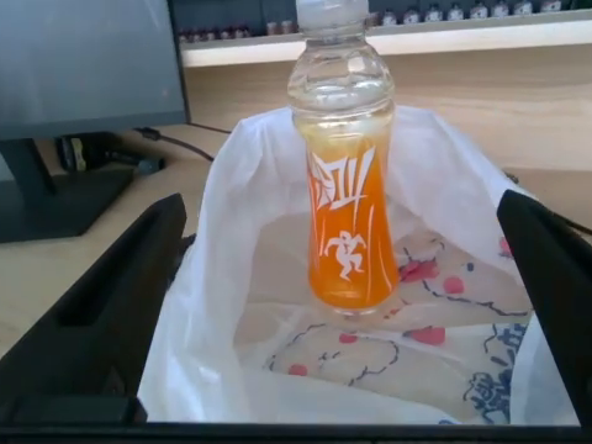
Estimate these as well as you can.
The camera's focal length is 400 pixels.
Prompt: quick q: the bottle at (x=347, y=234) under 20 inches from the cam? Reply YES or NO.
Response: YES

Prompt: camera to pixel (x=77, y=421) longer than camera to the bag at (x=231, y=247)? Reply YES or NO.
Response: NO

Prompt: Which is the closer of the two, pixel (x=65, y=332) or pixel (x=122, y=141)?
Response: Pixel (x=65, y=332)

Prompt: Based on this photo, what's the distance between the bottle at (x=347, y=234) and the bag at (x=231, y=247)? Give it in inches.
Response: ~3.5 inches

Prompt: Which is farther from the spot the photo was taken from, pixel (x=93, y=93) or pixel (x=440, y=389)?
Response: Pixel (x=93, y=93)

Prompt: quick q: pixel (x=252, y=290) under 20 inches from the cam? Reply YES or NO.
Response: YES

